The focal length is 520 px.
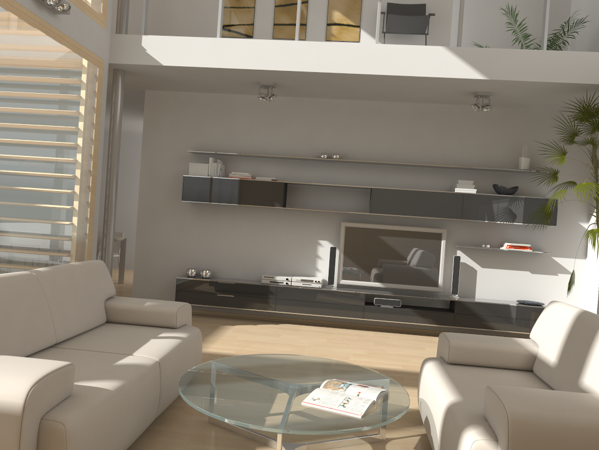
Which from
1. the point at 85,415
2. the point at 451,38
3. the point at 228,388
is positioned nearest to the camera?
the point at 85,415

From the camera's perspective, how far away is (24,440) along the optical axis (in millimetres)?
1892

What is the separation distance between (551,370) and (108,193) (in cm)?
450

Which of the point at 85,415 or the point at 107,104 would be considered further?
the point at 107,104

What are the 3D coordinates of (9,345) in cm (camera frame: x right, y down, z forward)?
(-143, 59, 255)

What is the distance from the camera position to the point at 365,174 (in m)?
6.18

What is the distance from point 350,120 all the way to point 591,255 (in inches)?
123

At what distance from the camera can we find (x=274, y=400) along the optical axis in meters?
2.48

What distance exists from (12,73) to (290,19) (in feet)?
11.2

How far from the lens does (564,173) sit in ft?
19.6

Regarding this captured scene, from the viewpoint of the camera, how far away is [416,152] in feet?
20.1

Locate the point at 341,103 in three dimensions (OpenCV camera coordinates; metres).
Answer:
(0.50, -1.45, 6.20)

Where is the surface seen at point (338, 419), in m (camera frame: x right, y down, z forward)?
(0.17, 0.86, 2.29)

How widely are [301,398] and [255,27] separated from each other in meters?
4.99

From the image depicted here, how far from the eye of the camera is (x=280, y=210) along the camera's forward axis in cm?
628

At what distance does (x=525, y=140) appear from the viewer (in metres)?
6.01

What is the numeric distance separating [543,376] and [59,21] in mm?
4518

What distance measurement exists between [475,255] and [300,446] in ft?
13.1

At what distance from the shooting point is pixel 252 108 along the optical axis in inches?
248

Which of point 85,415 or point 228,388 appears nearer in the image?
point 85,415

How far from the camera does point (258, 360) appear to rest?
10.4 feet

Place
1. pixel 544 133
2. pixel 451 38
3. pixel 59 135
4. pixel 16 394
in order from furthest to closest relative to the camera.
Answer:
pixel 451 38, pixel 544 133, pixel 59 135, pixel 16 394

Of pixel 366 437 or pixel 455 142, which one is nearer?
pixel 366 437
